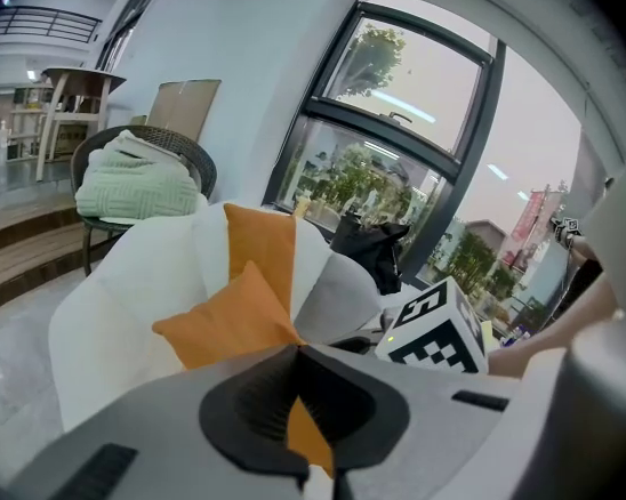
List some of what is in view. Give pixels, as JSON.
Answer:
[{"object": "tall window", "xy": [414, 146]}]

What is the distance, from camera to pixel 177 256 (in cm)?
34.0

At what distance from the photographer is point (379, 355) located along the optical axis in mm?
111

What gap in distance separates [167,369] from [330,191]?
1052 mm

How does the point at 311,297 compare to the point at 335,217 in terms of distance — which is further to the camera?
the point at 335,217

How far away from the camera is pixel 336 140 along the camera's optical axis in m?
0.91

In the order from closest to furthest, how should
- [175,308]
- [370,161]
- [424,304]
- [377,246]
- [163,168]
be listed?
[424,304] → [175,308] → [163,168] → [377,246] → [370,161]

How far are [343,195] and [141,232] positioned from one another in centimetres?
94.9

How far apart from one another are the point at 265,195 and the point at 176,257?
69.2 centimetres

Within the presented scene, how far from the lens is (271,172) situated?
89.4 centimetres

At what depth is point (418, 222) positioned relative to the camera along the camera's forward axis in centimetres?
91.5

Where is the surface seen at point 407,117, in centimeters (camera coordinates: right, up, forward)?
(50.5, 70.2, 73.9)

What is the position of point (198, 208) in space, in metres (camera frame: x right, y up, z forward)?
(-0.348, 0.134, 0.456)

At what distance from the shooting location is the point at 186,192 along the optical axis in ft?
1.37

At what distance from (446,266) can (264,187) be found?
1158 millimetres

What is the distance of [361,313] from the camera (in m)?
0.53

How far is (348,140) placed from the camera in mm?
893

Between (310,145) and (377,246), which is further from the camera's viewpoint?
(310,145)
